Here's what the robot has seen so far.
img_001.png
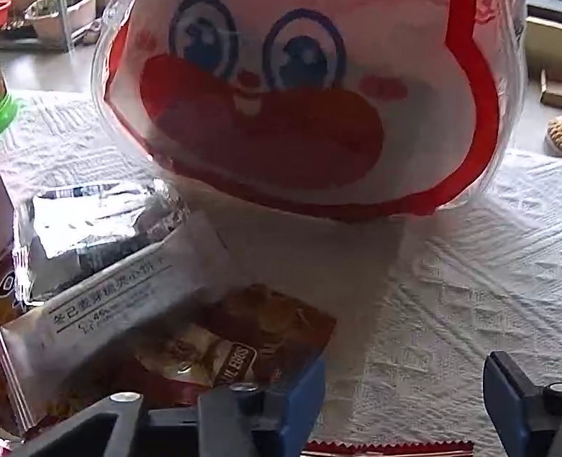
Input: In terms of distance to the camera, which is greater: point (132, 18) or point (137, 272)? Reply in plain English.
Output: It would be point (132, 18).
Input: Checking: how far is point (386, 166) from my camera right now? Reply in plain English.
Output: Its depth is about 0.224 meters.
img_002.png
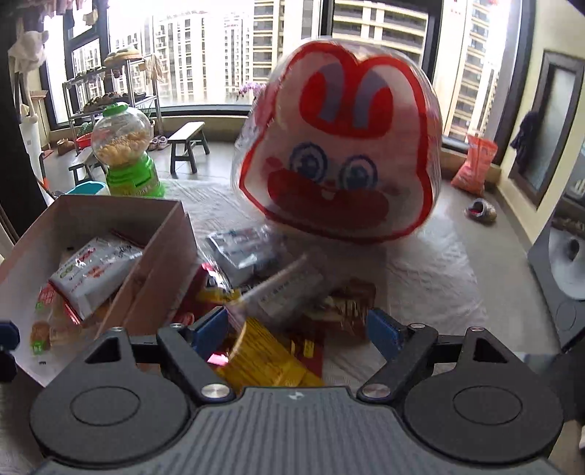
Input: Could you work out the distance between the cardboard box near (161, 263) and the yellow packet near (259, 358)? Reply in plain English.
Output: About 0.112 meters.
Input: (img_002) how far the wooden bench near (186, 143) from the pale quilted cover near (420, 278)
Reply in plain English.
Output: Just about 1.547 meters.
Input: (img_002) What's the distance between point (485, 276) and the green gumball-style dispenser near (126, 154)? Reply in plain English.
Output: Straight line: 1.317 meters.
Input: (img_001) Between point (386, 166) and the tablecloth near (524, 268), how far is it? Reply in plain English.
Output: It's about 0.082 meters.
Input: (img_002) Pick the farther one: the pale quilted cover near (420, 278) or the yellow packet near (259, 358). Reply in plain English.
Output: The pale quilted cover is further.
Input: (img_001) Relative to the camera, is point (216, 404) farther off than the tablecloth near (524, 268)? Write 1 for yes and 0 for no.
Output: 0
